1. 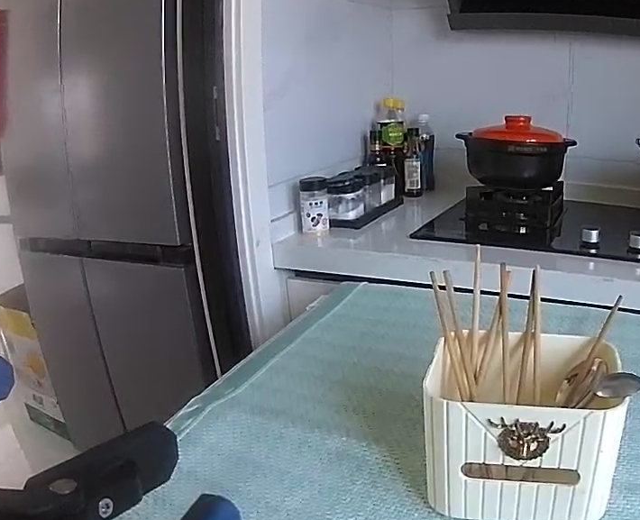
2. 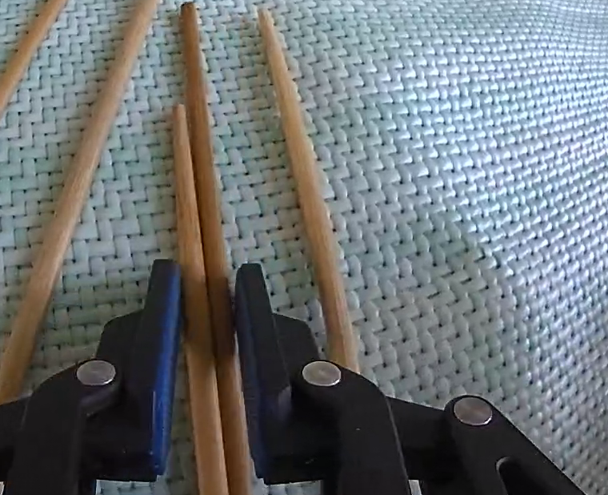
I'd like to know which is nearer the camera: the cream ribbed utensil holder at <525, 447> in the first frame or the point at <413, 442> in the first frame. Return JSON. {"value": "cream ribbed utensil holder at <525, 447> in the first frame"}
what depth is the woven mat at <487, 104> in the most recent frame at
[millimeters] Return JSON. {"value_mm": 192}
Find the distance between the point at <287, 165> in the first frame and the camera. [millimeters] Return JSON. {"value_mm": 1116}
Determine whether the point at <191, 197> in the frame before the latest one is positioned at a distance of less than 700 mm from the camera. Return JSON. {"value": false}
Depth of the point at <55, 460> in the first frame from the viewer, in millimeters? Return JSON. {"value_mm": 1886}
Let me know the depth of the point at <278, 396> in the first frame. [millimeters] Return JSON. {"value_mm": 668}
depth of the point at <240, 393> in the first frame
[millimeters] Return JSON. {"value_mm": 685}
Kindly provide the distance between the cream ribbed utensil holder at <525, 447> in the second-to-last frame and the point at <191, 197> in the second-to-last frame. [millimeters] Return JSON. {"value_mm": 855}
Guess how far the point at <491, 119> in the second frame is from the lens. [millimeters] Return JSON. {"value_mm": 191}
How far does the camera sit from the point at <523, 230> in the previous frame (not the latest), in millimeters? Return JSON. {"value_mm": 1039}
